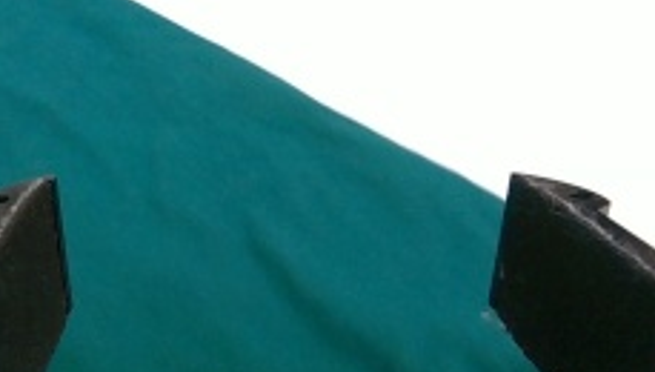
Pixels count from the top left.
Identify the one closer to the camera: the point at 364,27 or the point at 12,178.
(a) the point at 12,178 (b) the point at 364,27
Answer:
a
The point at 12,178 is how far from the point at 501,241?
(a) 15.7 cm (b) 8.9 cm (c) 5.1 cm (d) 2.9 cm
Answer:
a
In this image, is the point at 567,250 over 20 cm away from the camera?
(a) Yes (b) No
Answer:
b
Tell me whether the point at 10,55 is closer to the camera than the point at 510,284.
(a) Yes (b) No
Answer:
b
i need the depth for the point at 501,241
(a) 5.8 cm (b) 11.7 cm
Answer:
b
